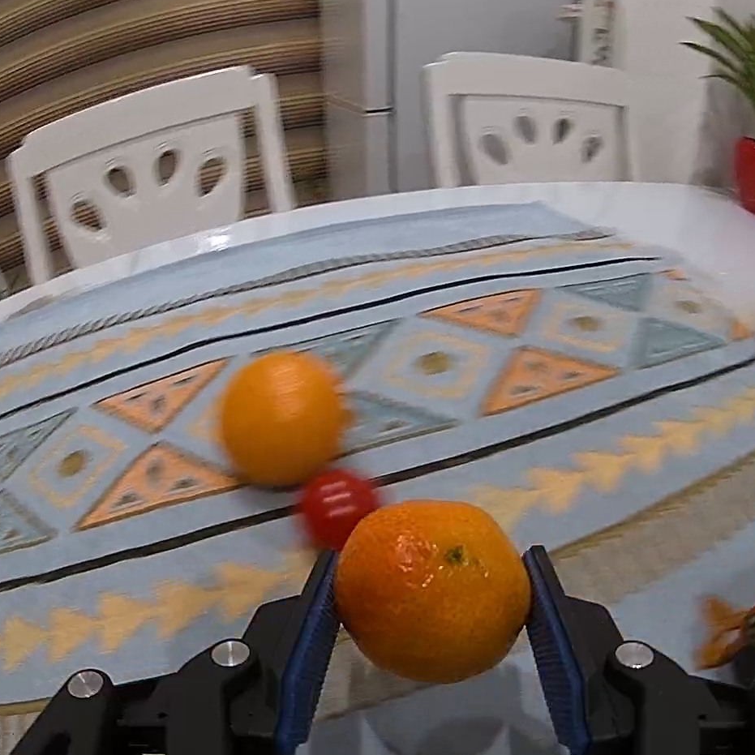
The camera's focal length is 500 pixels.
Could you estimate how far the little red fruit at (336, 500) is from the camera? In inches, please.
6.7 inches
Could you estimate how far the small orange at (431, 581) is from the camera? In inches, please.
3.7 inches
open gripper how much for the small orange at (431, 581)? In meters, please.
0.042 meters
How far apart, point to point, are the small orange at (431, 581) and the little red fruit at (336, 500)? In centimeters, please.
8.3 centimeters
